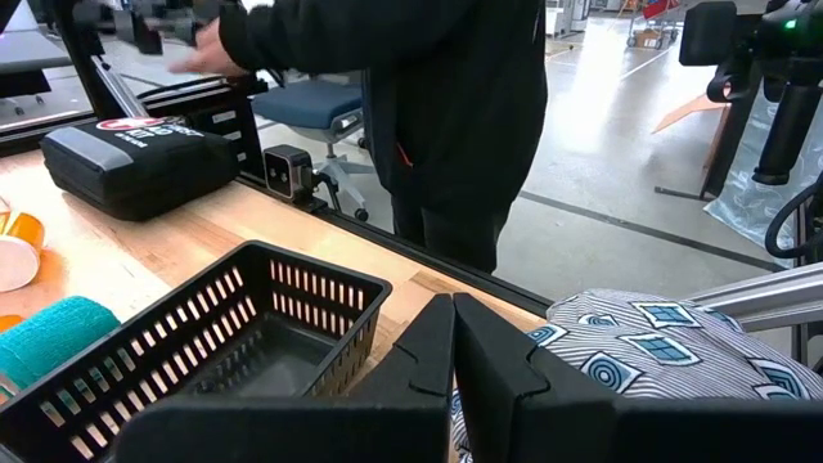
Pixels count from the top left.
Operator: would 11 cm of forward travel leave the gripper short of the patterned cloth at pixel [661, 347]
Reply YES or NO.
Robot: NO
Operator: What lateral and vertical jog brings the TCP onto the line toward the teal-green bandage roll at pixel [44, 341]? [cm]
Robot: left: 20.9, then down: 7.4
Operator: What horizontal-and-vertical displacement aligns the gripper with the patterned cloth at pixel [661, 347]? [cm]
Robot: right: 9.5, then down: 5.0
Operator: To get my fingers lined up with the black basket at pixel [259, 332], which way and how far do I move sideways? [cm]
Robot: left: 11.4
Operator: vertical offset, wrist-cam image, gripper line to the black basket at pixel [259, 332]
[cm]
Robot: down: 9.9
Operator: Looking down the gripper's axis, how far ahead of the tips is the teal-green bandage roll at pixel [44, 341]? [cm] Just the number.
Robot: 9.1
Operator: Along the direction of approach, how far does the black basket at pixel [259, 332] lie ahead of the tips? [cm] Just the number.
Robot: 14.0
